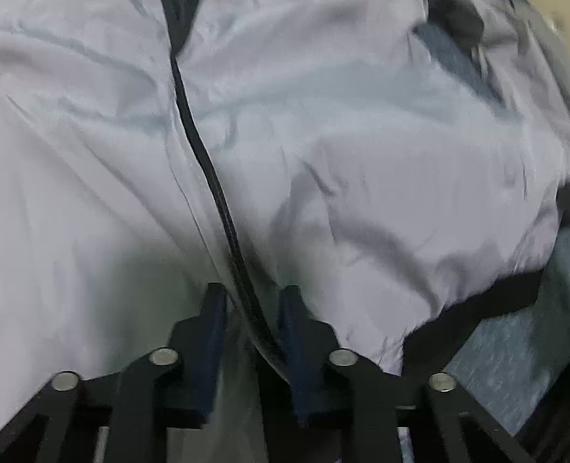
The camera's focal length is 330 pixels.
Seen from the camera, of the point at (181, 256) and the point at (179, 40) the further one is the point at (179, 40).
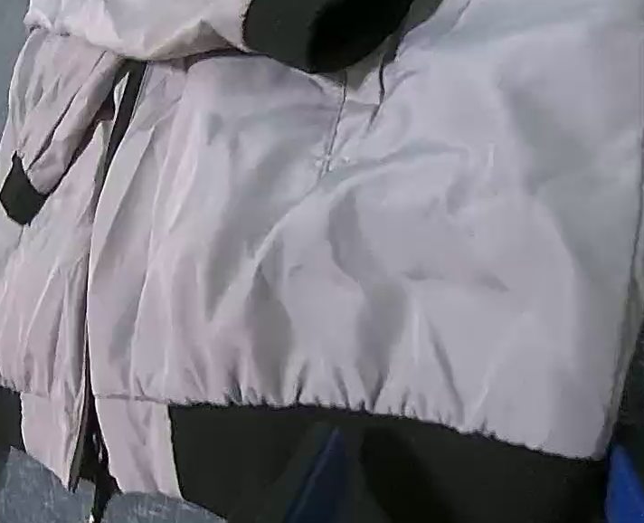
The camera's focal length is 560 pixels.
Seen from the camera, of the point at (160, 418) and the point at (327, 383) the further one is the point at (160, 418).
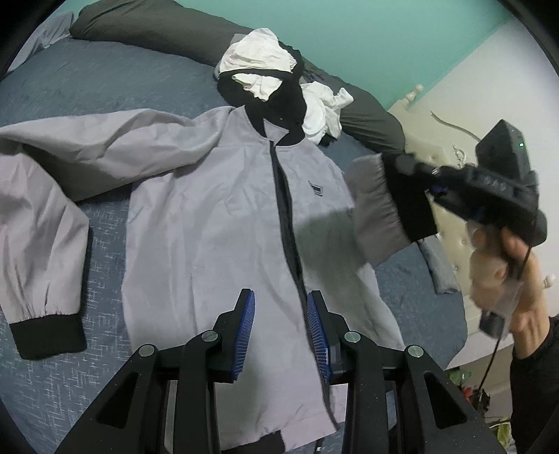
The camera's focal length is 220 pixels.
Seen from the camera, of the point at (254, 146) and the point at (178, 199) the further one is the point at (254, 146).
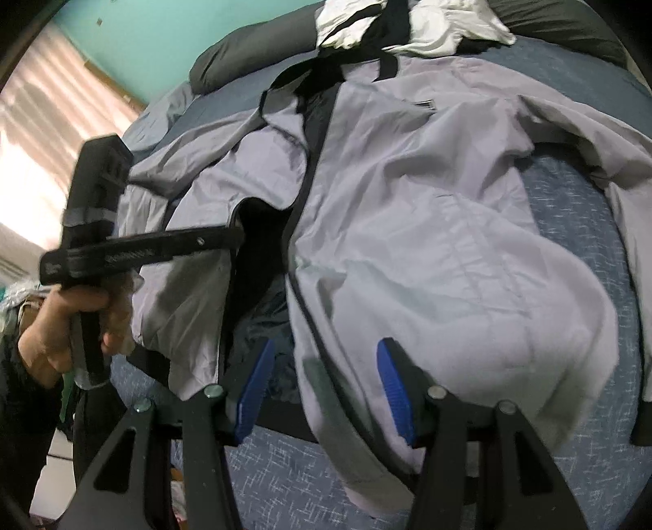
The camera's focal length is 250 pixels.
Seen from the camera, of the point at (224, 169) and the point at (412, 369) the further one is the point at (224, 169).
